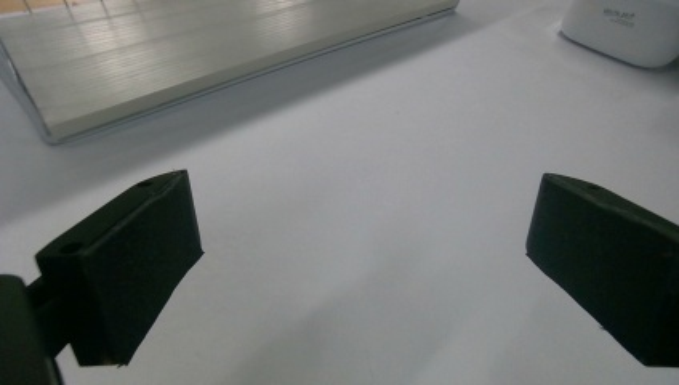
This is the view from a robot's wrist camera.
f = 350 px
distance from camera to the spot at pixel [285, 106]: 25 centimeters
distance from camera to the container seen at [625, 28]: 32 centimeters
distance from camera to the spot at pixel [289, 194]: 19 centimeters
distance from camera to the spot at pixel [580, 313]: 16 centimeters
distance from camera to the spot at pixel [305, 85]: 26 centimeters
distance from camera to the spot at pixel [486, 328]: 15 centimeters
